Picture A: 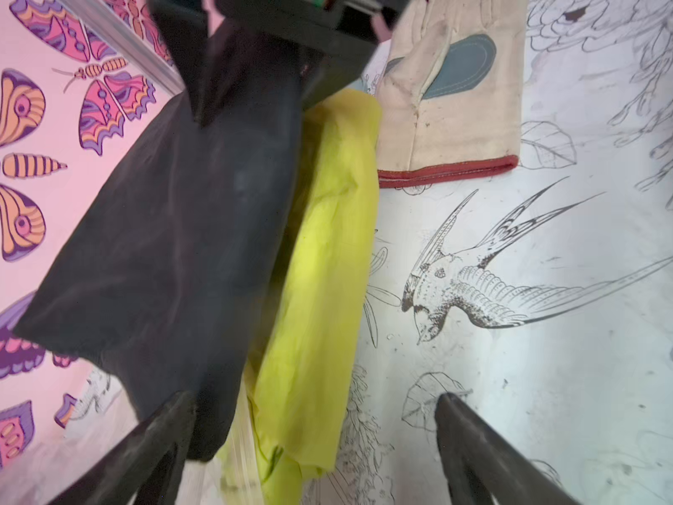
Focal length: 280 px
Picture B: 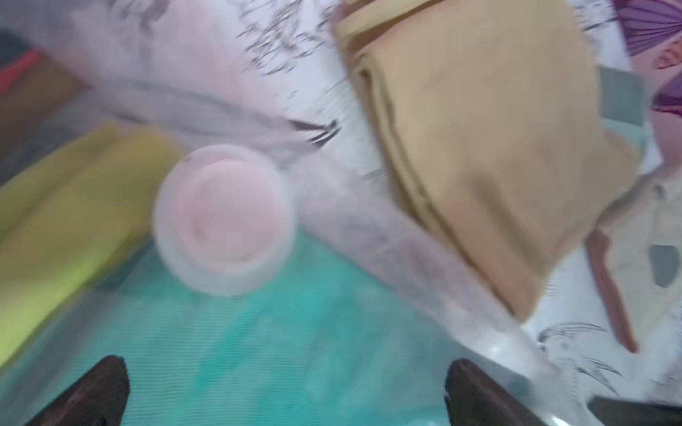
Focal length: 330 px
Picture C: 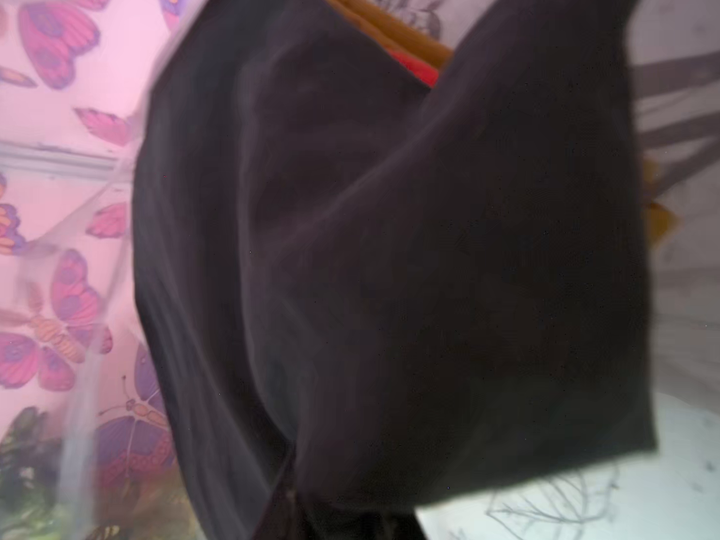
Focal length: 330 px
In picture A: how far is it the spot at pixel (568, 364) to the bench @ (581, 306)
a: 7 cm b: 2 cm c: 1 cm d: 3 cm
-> d: 3 cm
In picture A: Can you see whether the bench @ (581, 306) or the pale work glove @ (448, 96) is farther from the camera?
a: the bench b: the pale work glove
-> b: the pale work glove
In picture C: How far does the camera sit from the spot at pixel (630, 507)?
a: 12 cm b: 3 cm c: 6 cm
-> a: 12 cm
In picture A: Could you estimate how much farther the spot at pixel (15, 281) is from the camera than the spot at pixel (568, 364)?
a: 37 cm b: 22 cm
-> b: 22 cm
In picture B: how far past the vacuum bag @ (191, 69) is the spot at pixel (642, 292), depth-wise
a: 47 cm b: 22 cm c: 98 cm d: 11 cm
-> b: 22 cm
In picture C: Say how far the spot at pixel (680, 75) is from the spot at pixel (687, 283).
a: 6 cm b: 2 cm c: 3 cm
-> a: 6 cm
